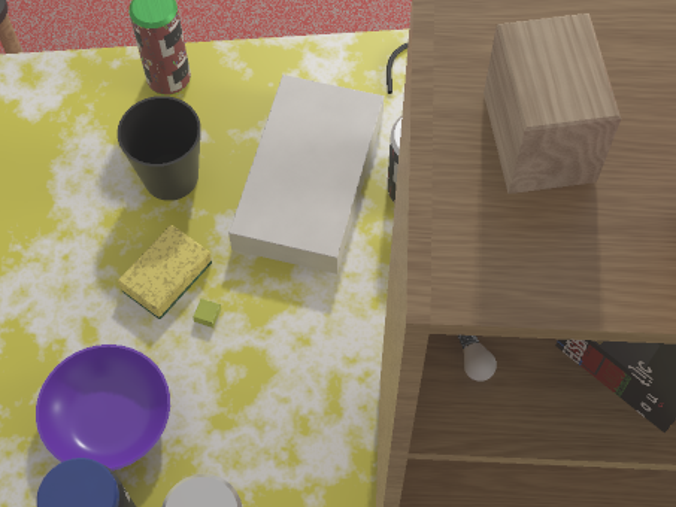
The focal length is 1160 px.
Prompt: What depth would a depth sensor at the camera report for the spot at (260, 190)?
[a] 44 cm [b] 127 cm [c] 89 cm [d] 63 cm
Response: [b]

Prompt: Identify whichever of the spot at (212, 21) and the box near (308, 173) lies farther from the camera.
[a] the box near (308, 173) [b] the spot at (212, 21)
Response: [b]

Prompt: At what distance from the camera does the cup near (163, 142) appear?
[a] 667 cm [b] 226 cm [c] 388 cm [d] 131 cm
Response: [d]

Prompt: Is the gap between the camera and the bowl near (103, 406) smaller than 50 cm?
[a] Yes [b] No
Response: [b]

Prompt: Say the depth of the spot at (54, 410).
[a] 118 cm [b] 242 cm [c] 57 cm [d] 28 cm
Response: [a]

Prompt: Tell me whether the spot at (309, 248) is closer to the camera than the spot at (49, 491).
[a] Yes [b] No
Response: [b]

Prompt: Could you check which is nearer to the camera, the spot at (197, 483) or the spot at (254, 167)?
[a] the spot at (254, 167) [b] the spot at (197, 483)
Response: [b]

